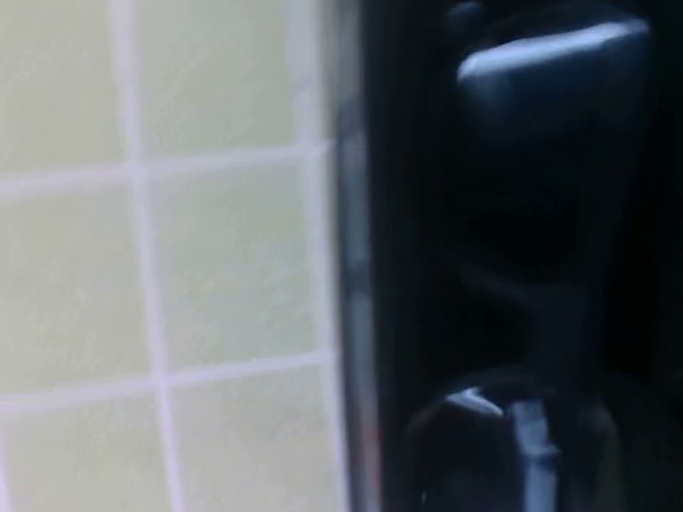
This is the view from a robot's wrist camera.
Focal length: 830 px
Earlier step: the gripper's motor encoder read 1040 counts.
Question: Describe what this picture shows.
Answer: It is a blurry close view with pale yellow-green squares like tiles on the left and a very dark area with shiny, unclear shapes on the right.

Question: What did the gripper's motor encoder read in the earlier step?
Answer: It read 1040 counts.

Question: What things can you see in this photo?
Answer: A tiled surface, a dark area next to it, and some blurry shiny dark shapes.

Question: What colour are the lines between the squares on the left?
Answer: They are a pale, whitish lilac.

Question: Depth of the spot at pixel (x=255, y=504) from the viewer, in inches?
Answer: 8 inches.

